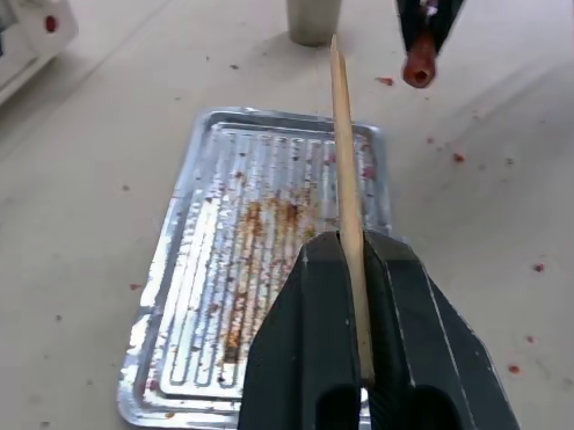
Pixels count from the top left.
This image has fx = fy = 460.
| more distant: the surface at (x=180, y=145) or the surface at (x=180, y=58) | The surface at (x=180, y=58) |
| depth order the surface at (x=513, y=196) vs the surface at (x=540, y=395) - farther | The surface at (x=513, y=196) |
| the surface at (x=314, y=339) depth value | 63mm |
